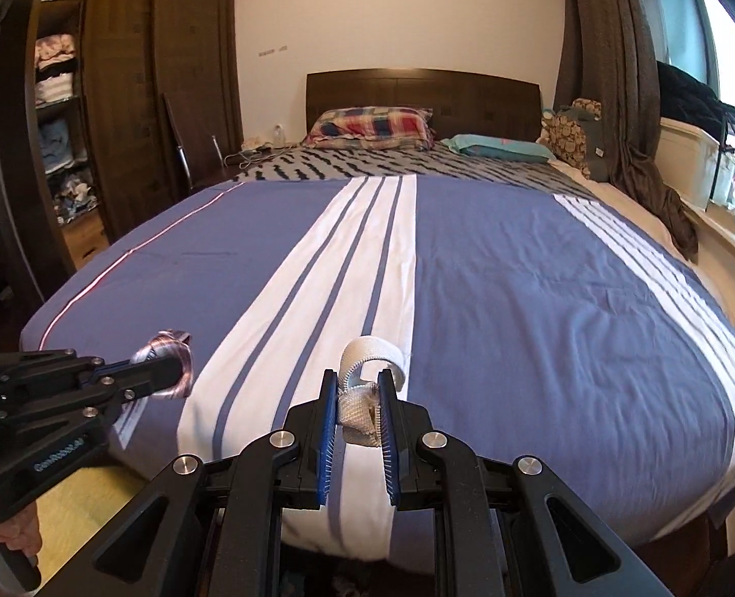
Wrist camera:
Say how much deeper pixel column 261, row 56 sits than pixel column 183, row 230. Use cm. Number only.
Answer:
98.2
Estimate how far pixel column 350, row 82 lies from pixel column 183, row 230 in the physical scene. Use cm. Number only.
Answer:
157.3
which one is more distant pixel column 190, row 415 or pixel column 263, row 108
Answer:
pixel column 263, row 108
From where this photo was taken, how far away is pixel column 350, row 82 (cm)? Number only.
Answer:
162.0
